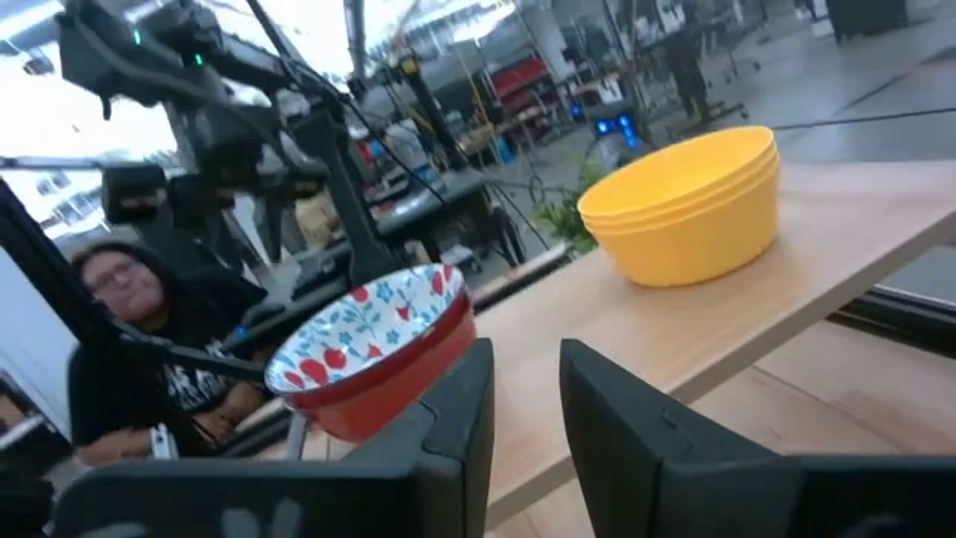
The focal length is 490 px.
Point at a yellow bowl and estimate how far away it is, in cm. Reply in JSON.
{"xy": [692, 166], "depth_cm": 34.4}
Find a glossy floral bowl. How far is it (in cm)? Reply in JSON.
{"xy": [386, 328], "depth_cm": 32.6}
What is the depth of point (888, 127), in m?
2.80
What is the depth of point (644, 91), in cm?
433.3
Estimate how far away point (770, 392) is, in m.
0.39
